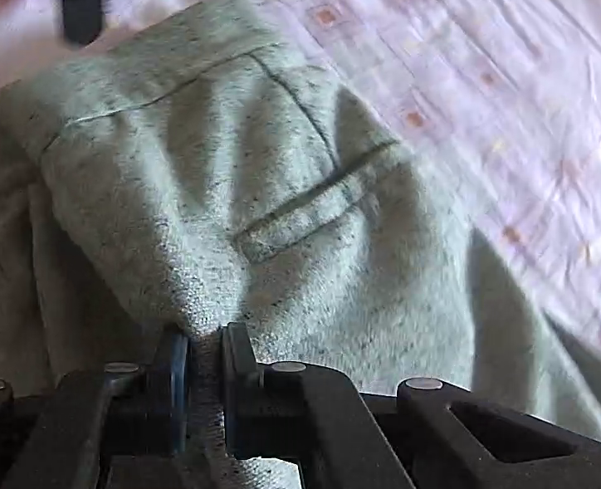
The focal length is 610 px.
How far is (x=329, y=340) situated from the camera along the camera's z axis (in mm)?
177

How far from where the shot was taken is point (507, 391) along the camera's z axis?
0.225m

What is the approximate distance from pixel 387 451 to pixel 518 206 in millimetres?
276

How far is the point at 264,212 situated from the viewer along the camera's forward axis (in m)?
0.188

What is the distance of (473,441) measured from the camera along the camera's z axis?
7.6 centimetres

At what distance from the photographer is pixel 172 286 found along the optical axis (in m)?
0.150

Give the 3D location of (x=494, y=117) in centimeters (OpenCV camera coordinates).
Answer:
(11.9, -7.5, 35.9)

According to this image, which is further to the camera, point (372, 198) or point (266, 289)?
point (372, 198)

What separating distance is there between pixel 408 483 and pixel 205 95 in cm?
16.7

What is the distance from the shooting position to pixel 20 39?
0.860 feet

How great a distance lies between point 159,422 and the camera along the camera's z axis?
90 millimetres

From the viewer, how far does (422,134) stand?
0.325 metres

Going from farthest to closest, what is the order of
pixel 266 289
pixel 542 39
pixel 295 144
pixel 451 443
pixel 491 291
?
pixel 542 39 → pixel 491 291 → pixel 295 144 → pixel 266 289 → pixel 451 443

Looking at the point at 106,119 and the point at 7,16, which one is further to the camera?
the point at 7,16

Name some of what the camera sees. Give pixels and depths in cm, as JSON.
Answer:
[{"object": "pants", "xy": [254, 183], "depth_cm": 19.3}]

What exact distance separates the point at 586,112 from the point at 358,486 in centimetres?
41.5

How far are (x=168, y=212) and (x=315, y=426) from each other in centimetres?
9.8

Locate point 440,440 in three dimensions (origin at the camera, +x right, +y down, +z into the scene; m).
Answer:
(0.019, 0.026, 0.078)
